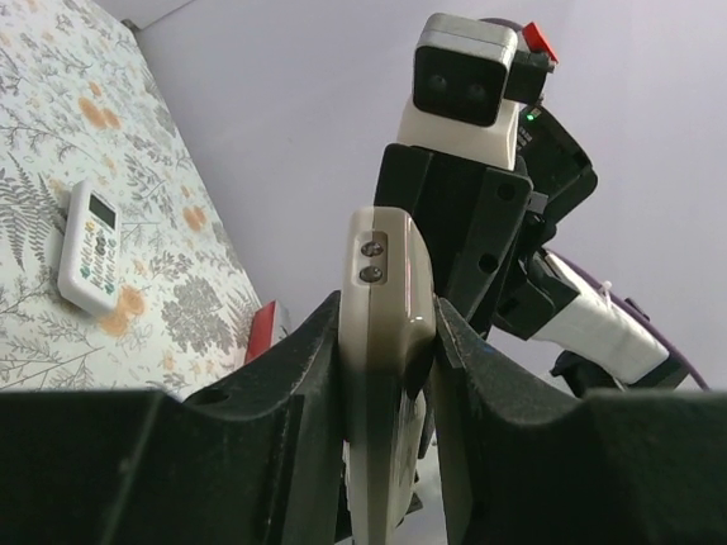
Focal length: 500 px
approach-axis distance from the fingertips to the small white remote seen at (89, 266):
5.9 in.
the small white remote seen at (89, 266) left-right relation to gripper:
Left.
